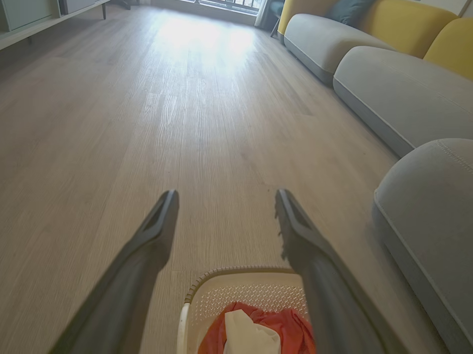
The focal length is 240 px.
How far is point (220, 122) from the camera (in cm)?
111.9
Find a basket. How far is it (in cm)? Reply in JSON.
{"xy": [265, 287], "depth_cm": 45.0}
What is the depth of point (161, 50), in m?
1.747
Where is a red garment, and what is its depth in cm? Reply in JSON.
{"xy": [294, 330], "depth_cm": 43.2}
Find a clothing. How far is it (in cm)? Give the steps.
Pixel: (252, 338)
Endpoints: (226, 331), (275, 331)
Apparent span = 275 - 226 = 49 px
True span ~ 8.8 cm
Depth = focal length * true span / apparent span = 240 * 8.8 / 49 = 43.1 cm
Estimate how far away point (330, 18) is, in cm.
239.2
